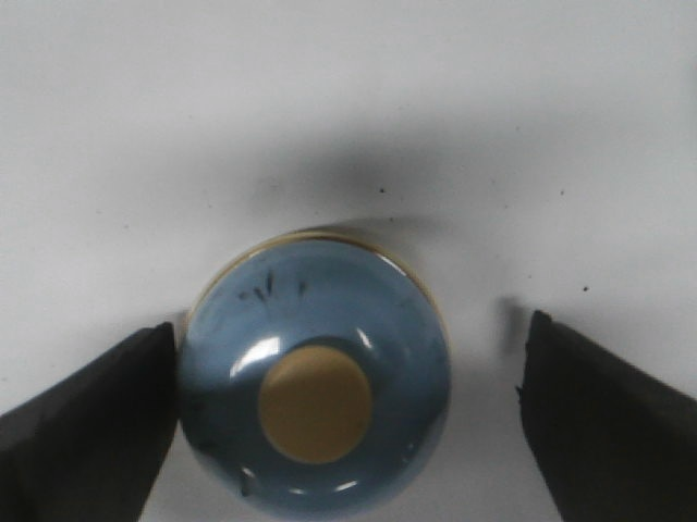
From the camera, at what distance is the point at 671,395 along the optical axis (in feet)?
0.253

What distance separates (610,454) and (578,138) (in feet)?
0.285

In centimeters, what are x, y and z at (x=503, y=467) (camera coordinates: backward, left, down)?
(-13.9, -4.0, 6.0)

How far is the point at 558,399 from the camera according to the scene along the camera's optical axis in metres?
0.098

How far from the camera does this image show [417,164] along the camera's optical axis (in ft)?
0.458

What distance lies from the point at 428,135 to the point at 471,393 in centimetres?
6.8

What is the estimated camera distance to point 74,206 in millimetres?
135

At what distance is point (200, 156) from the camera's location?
0.137 m

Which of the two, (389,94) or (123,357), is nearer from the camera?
(123,357)

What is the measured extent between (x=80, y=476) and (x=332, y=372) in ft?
0.135

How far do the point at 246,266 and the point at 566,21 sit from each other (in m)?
0.106

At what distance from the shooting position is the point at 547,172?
5.56 inches

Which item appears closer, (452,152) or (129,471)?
(129,471)

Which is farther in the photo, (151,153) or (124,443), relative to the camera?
(151,153)

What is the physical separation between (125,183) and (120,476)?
75mm

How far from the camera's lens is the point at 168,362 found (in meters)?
0.107

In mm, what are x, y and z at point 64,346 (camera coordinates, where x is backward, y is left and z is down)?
(-134, 71, 27)

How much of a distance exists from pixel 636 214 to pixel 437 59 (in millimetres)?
67

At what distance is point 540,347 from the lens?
105mm

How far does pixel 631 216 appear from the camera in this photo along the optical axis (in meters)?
0.142

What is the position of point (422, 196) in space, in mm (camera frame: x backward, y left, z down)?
(-140, -19, -11)
